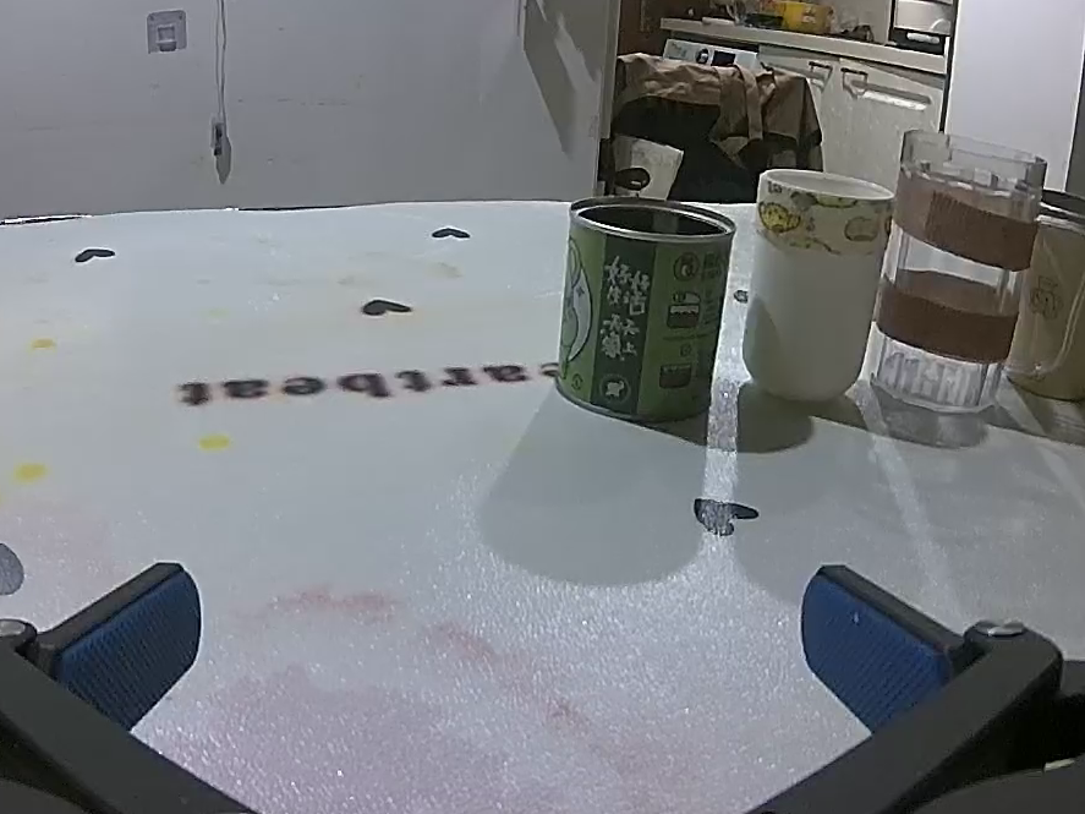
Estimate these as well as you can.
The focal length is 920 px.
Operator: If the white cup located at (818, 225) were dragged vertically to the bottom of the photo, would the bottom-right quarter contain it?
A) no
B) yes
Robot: B)
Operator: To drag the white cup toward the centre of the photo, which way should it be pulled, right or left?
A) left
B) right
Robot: A)
